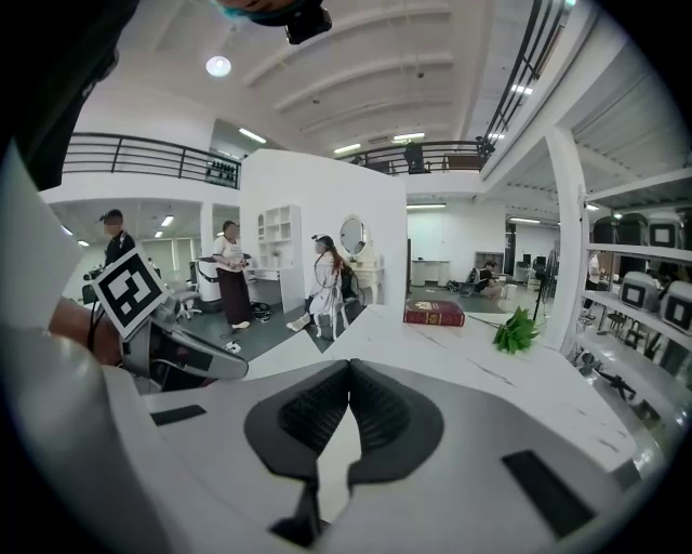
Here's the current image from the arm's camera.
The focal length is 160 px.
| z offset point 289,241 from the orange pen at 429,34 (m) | No orange pen in view |
| red book position in the image | 433,313 |
| point 383,319 distance from viewpoint (m) | 0.6 |
| which farther point 351,193 vs point 436,252 | point 436,252 |
